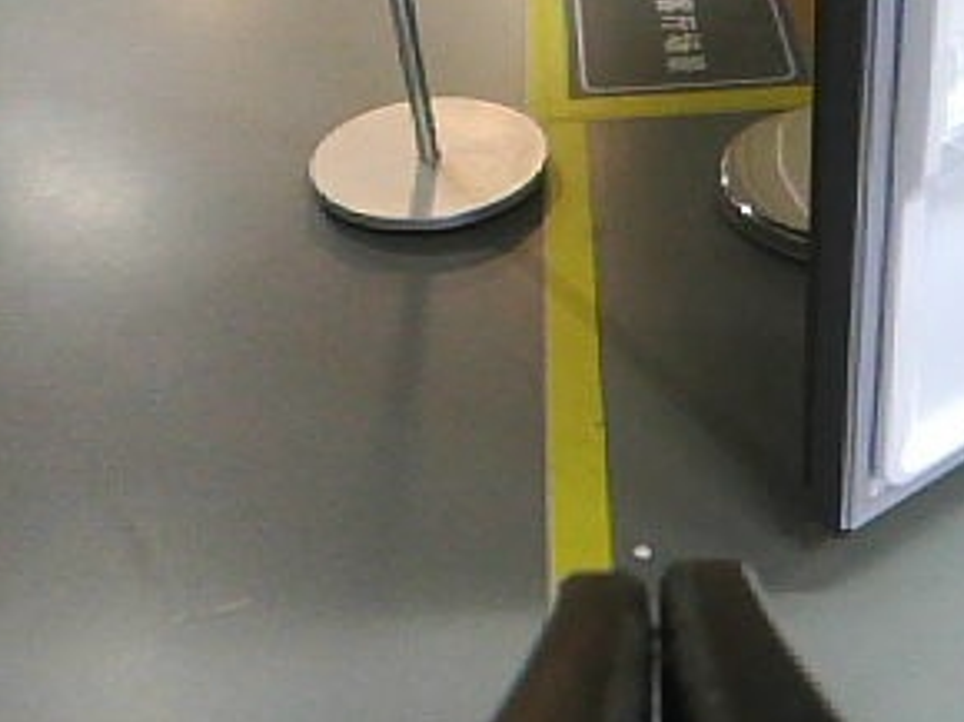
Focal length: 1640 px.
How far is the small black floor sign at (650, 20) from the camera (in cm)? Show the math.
Actual size ~ 28.5 cm
Opposite edges: (571, 26), (784, 12)
Apparent size = sqrt((784 - 571)**2 + (26 - 12)**2) = 213 px
Distance = focal length * actual size / apparent size = 1640 * 28.5 / 213 = 219.4 cm
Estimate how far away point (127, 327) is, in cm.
180.5
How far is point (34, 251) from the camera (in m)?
1.939
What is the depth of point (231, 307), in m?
1.830
